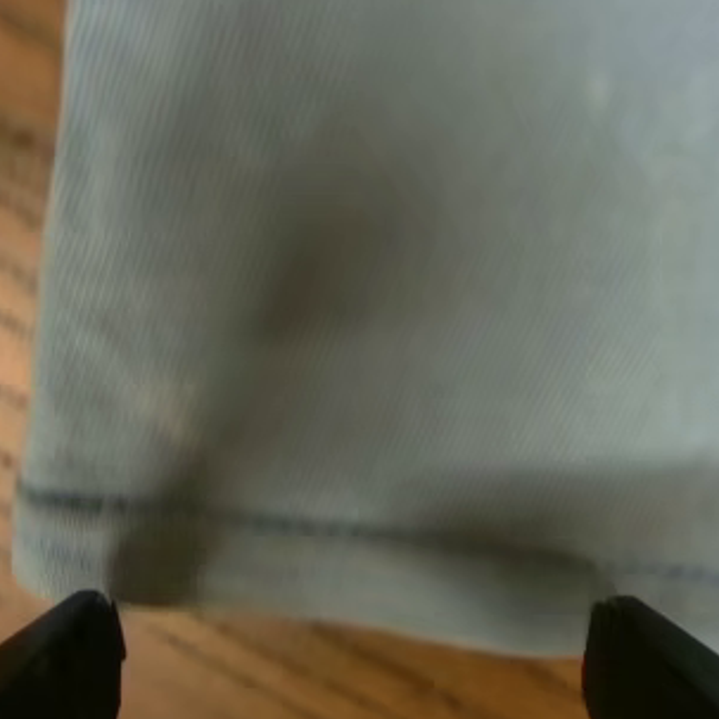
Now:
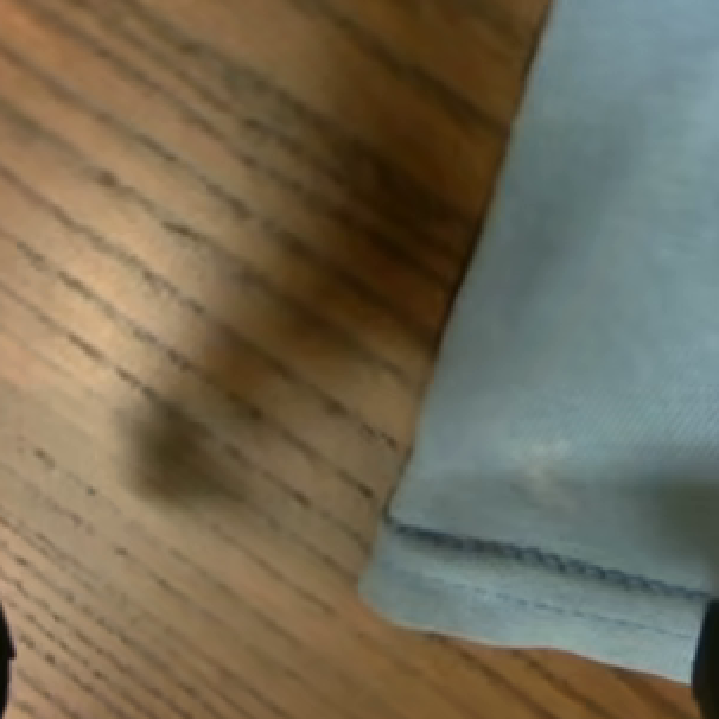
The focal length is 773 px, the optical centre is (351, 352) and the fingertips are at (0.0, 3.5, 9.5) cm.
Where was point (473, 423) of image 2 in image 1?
[85, 368]
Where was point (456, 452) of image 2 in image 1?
[72, 400]
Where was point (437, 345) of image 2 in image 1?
[35, 284]
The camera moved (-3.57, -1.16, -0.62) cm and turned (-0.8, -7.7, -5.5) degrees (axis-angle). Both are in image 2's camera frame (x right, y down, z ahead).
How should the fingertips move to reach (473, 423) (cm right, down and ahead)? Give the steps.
Match in image 1: (85, 368)
Lens distortion: small
Without the rotation = (85, 368) rotated by (0.8, 7.7, 5.5) degrees = (197, 337)
Shift in x = 197 − 473 = -276 px
Pixels from centre = 197 − 351 = -154 px
Depth = (focal length × move right − pixels from centre × move ahead) / shift = (773 × (-3.57) − (-154) × (-0.62)) / (-276) = (-2759.61 − 95.48) / (-276) = -2855.09 / (-276) = 10.3 cm
Right of the camera = (x − centre x) × depth / focal length = (473 − 351) × 10.3 / 773 = 1.6 cm
Down from the camera = (y − centre y) × depth / focal length = (423 − 352) × 10.3 / 773 = 0.9 cm
From the fingertips = (right, down, depth) − fingertips = (1.6, 0.9, 10.3) − (0.0, 3.5, 9.5) = (1.6, -2.6, 0.8) cm
Between the fingers? no
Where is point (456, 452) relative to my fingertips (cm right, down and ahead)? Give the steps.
Match in image 1: (72, 400)
Lens distortion: small
Without the rotation = (72, 400) rotated by (0.8, 7.7, 5.5) degrees = (182, 367)
Shift in x = 182 − 456 = -274 px
Pixels from centre = 182 − 351 = -169 px
Depth = (focal length × move right − pixels from centre × move ahead) / shift = (773 × (-3.57) − (-169) × (-0.62)) / (-274) = (-2759.61 − 104.78) / (-274) = -2864.39 / (-274) = 10.5 cm
Right of the camera = (x − centre x) × depth / focal length = (456 − 351) × 10.5 / 773 = 1.4 cm
Down from the camera = (y − centre y) × depth / focal length = (452 − 352) × 10.5 / 773 = 1.4 cm
From the fingertips = (right, down, depth) − fingertips = (1.4, 1.4, 10.5) − (0.0, 3.5, 9.5) = (1.4, -2.1, 1.0) cm
Between the fingers? no
